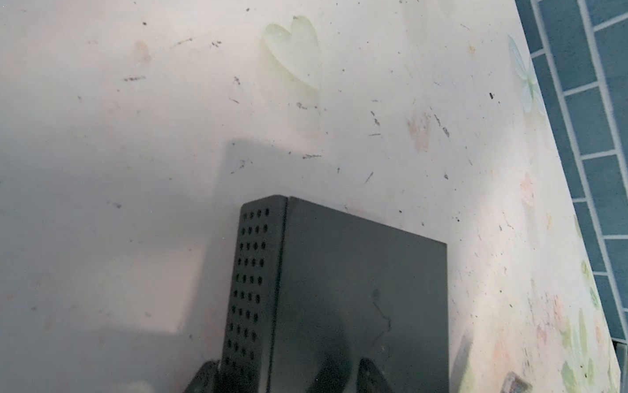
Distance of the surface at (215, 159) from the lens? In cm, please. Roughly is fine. Approx. 10 centimetres
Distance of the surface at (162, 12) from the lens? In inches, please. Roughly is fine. Approx. 4 inches
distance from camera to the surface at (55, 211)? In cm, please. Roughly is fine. Approx. 7 centimetres
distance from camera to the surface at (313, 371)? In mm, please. Approx. 85 millimetres
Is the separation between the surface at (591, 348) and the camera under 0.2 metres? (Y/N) N
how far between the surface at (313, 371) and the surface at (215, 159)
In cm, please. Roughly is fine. Approx. 7 centimetres
